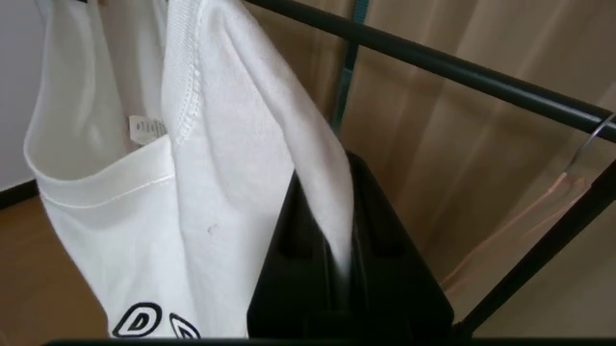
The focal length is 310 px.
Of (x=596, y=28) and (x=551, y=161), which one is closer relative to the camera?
(x=596, y=28)

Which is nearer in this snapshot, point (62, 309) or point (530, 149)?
point (530, 149)

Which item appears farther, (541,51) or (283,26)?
(283,26)

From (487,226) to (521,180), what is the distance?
0.129m

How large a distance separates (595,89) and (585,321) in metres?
0.461

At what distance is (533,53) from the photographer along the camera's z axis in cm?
41.0

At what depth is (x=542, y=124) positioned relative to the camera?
0.461 metres

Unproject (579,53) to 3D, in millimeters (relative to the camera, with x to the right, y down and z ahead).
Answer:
(342, -150, 382)

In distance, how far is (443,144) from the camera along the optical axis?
57.6cm

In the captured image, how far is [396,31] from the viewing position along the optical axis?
1.647 feet

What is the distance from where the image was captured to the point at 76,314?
1099 mm

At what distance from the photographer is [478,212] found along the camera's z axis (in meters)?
0.609

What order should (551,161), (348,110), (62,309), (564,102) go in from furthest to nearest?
1. (62,309)
2. (348,110)
3. (551,161)
4. (564,102)

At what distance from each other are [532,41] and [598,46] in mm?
67

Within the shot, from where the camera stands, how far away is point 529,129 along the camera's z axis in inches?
18.68

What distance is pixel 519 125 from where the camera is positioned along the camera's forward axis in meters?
0.480

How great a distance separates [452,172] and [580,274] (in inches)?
10.86

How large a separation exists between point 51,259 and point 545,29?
1625 millimetres

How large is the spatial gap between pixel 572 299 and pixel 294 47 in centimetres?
72.0

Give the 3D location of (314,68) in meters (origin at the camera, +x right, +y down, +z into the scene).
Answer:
(0.016, -0.214, 0.635)

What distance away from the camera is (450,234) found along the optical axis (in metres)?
0.680

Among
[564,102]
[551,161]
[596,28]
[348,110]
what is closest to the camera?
[564,102]

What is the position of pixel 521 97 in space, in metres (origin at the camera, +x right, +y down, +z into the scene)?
(0.190, -0.067, 0.272)
